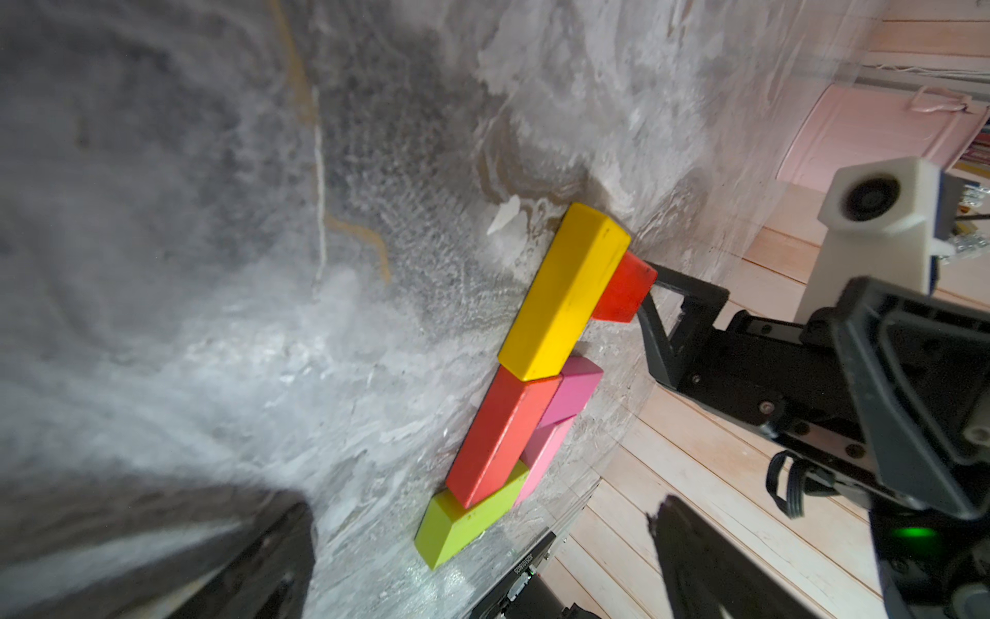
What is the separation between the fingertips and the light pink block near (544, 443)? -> Estimated at 9.7 centimeters.
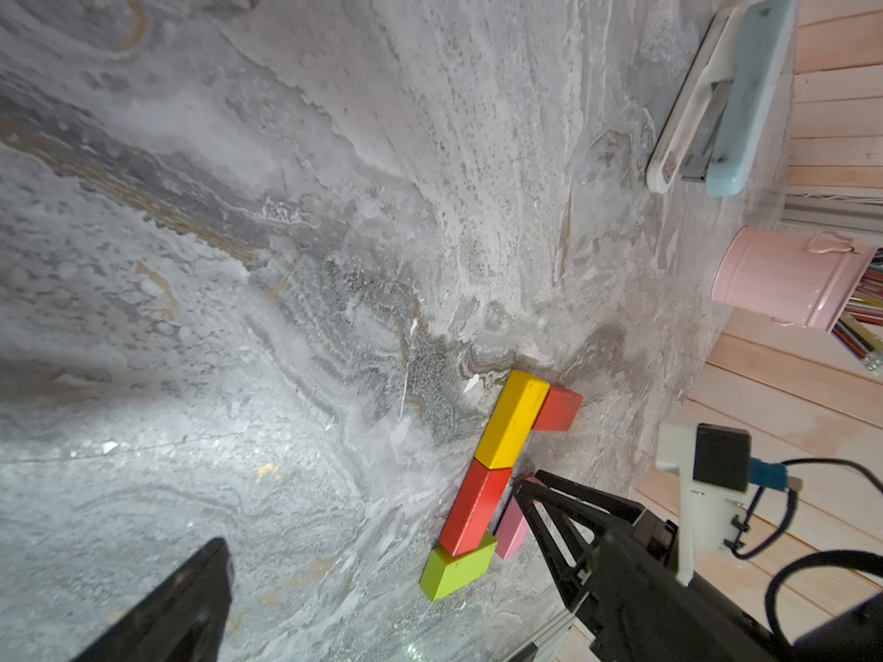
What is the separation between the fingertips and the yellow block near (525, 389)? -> Estimated at 14.6 centimeters.
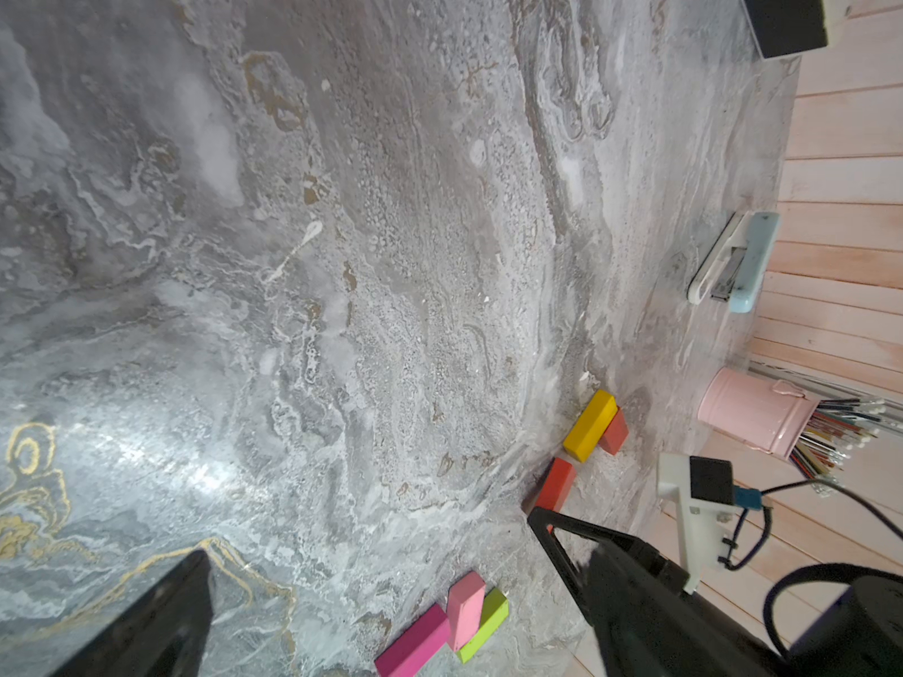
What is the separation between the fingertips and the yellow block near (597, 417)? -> Estimated at 29.0 centimeters.
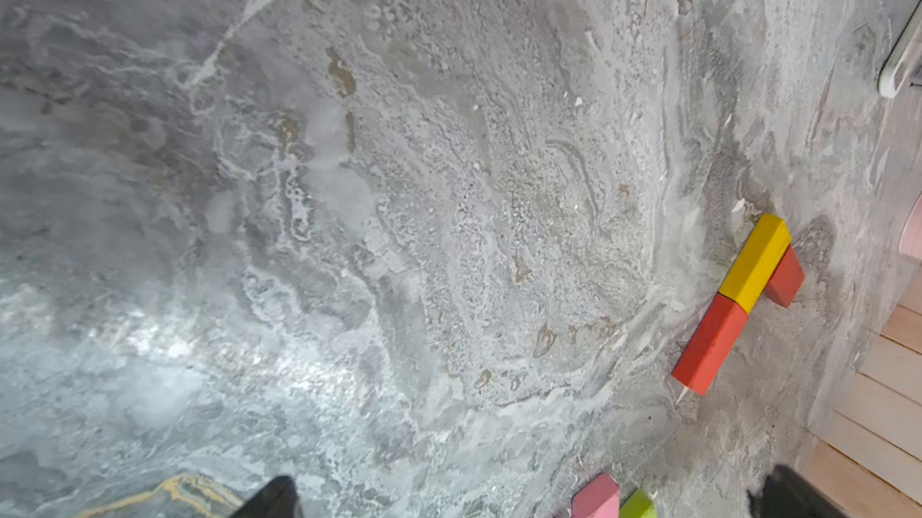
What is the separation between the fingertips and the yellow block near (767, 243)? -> Estimated at 25.9 centimeters.
